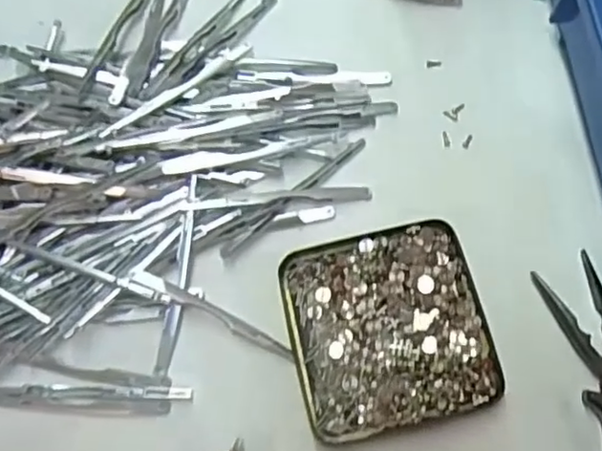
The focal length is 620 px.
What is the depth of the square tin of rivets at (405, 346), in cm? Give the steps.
Opposite edges: (293, 354), (482, 306)
Actual size ≈ 10.0 cm
Apparent size = √((482 - 293)² + (354 - 306)²) = 195 px
Depth = focal length · actual size / apparent size = 620 · 10.0 / 195 = 31.8 cm
